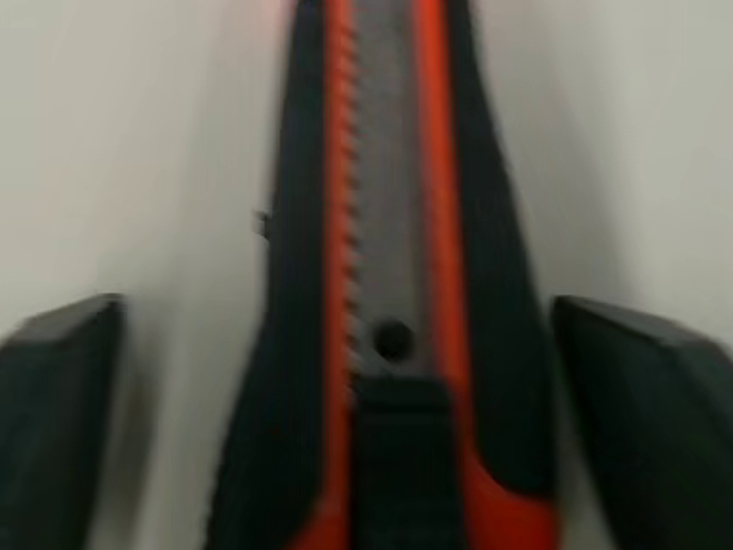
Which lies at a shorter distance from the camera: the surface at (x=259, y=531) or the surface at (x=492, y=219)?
surface at (x=259, y=531)
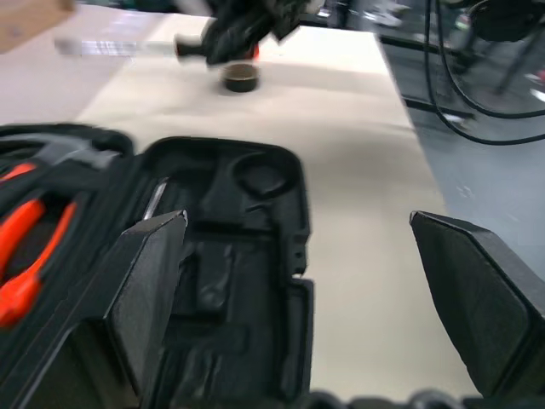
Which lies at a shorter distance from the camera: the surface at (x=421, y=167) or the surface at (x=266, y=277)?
surface at (x=266, y=277)
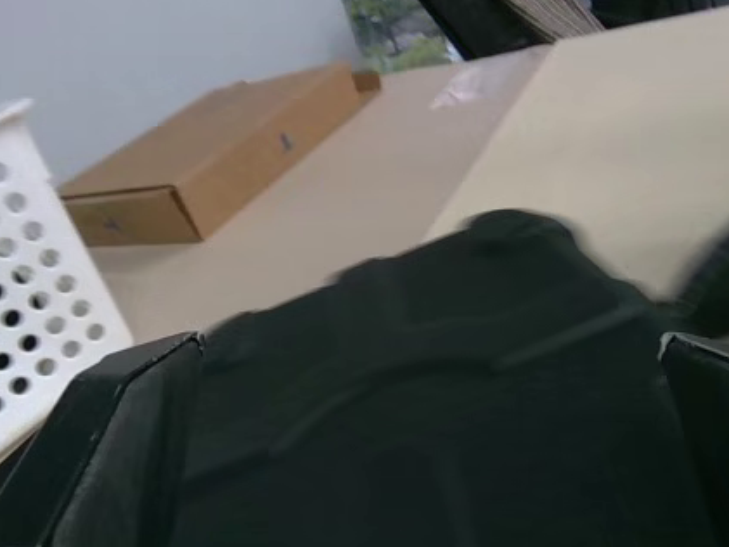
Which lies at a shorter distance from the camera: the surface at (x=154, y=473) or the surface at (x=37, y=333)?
surface at (x=154, y=473)
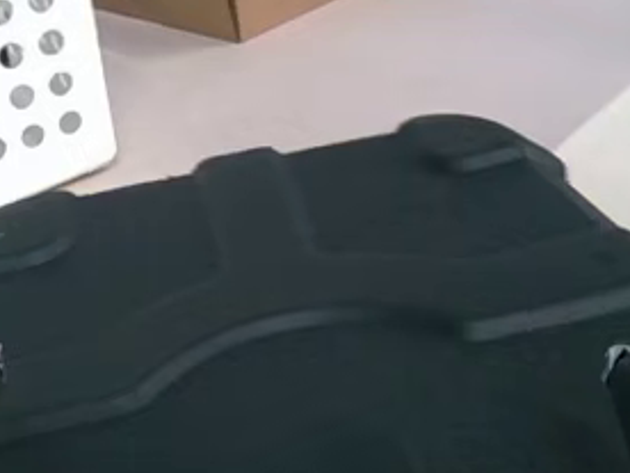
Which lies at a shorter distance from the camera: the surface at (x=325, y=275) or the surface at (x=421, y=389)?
surface at (x=421, y=389)
